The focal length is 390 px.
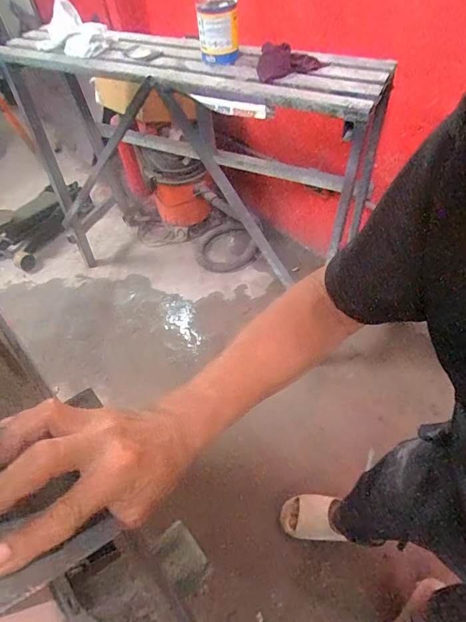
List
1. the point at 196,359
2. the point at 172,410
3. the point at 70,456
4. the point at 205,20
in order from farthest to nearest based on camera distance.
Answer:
the point at 196,359 > the point at 205,20 > the point at 172,410 > the point at 70,456

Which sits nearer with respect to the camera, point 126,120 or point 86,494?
point 86,494

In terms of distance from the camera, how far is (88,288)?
182.0 centimetres

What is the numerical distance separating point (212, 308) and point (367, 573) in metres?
1.097

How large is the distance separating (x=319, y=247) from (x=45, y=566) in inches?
77.05

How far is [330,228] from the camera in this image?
2.026m

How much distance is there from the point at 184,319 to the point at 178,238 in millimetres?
535

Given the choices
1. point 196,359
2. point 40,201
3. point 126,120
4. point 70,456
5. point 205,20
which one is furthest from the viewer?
point 40,201

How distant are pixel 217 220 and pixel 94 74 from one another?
0.977 meters

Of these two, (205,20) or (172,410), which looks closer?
(172,410)

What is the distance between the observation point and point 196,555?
719mm

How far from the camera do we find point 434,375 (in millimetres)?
1394

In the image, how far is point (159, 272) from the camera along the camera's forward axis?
6.191 feet

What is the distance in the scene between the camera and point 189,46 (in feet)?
3.959

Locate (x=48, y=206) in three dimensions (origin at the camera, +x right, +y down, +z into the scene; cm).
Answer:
(-90.3, -51.4, 192.0)

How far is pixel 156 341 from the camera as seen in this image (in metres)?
1.635

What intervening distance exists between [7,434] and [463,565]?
627mm

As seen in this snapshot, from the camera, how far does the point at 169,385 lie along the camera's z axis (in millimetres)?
1530

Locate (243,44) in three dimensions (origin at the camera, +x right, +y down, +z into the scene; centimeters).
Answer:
(3.1, -79.6, 116.9)

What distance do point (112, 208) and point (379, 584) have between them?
186.7 centimetres

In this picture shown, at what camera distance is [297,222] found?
6.502 feet

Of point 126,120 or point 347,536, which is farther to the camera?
point 126,120

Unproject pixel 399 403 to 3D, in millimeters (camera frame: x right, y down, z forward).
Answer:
(596, 329, 1398)
